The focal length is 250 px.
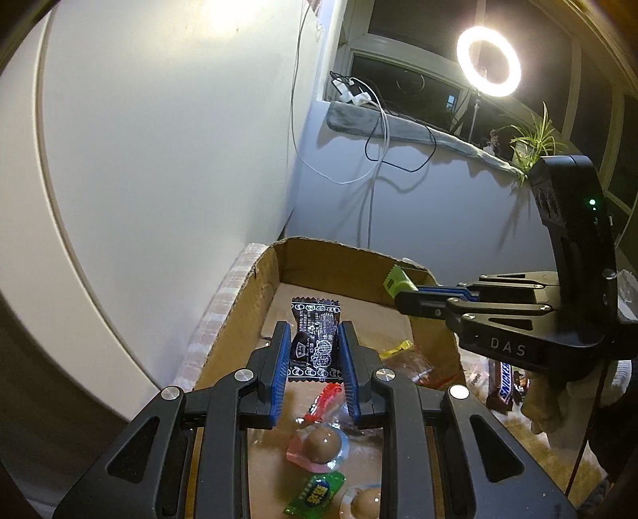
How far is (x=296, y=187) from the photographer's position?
0.656m

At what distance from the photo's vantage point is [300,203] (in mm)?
710

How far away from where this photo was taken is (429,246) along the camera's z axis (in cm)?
71.9

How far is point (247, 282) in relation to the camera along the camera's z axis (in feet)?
0.614

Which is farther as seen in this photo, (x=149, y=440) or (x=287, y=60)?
(x=287, y=60)

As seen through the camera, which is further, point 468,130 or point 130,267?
point 468,130

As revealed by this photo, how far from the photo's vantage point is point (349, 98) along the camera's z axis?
0.595 m

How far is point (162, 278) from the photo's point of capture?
0.504 feet

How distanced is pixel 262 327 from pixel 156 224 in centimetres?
13.2

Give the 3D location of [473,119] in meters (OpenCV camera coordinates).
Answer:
(0.522, -0.479, 0.575)

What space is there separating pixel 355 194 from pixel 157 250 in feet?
1.968

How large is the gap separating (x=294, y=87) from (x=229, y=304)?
358 millimetres

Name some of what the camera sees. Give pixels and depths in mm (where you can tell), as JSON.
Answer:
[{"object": "red-topped clear wrapper", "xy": [325, 399]}, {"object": "pink-edged cup", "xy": [321, 441], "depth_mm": 134}, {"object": "green candy packet", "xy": [317, 493]}, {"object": "black snack packet", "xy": [315, 339], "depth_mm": 117}, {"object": "spider plant", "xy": [536, 138]}, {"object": "lit ring light", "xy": [489, 61]}]

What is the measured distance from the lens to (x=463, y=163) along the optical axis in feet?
1.804

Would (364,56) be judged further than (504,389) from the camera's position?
Yes

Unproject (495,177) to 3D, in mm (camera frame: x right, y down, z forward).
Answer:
(532, -260, 547)

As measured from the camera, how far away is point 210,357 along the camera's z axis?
13.1cm

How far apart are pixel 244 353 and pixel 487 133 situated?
5.248 ft
